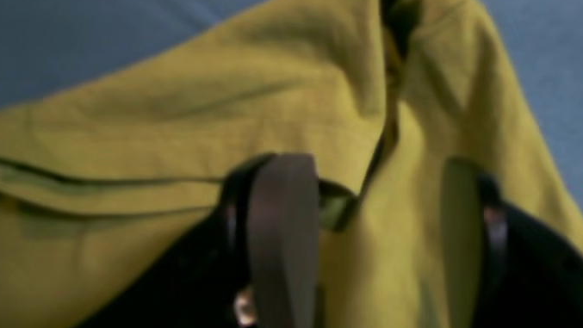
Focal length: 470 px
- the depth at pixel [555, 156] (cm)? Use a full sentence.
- Measured from the camera, pixel [555, 156] is 14.7 centimetres away.
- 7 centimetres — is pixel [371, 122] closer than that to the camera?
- no
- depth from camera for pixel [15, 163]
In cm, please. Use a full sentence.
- In camera coordinates, pixel [15, 163] has a depth of 19.3 centimetres.
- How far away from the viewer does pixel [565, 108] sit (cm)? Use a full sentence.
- The camera sees pixel [565, 108] at a depth of 14.9 centimetres.
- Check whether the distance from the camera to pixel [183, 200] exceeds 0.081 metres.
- yes
